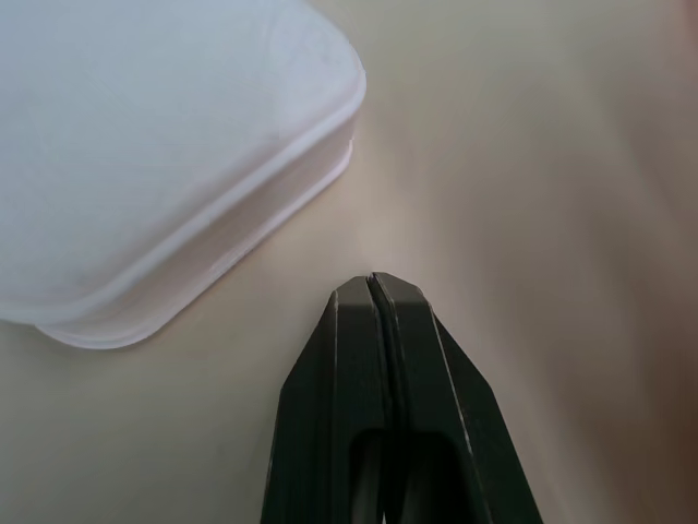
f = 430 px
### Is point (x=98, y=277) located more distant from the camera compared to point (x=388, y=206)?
No.

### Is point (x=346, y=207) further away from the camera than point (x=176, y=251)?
Yes.

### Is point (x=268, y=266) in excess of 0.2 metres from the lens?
No.

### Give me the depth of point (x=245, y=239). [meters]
0.093 metres.

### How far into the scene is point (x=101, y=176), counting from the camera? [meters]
0.075 metres.

